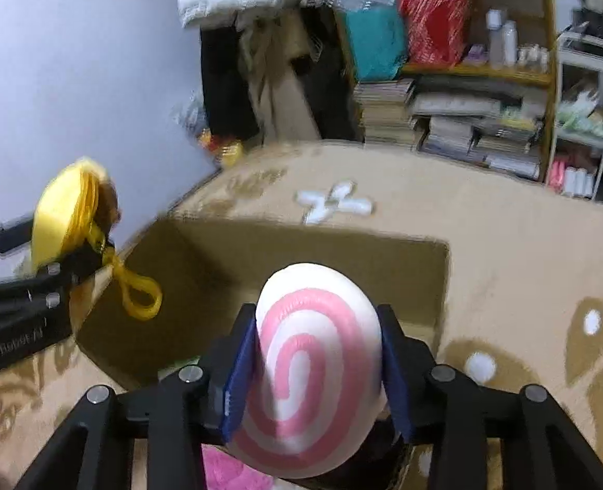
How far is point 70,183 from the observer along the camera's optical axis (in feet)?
0.523

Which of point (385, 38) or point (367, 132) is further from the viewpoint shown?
point (367, 132)

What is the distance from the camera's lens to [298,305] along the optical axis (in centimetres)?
10.4

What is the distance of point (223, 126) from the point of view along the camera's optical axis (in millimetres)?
1096

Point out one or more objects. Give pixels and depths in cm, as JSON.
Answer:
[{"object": "pink spiral", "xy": [311, 374], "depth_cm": 9.4}, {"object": "yellow plastic clip", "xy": [137, 296], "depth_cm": 25.7}]

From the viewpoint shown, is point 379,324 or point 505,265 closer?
point 379,324

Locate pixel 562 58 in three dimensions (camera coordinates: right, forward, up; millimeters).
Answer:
(698, 533, 495)

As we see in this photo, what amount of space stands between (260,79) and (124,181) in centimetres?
64.8

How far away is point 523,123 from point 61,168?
1.577m

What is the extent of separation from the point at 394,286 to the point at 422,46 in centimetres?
90.8

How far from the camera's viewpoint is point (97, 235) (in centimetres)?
15.4

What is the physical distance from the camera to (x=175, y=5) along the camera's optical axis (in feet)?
3.115

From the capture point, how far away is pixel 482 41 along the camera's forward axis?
30.50 inches

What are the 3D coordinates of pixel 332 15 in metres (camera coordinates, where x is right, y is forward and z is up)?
(0.107, 0.970, 0.852)

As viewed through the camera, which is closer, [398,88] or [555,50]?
[555,50]

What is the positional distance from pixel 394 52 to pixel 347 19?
18.1cm

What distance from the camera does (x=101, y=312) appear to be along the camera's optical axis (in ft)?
0.741

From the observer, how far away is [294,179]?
19.58 inches
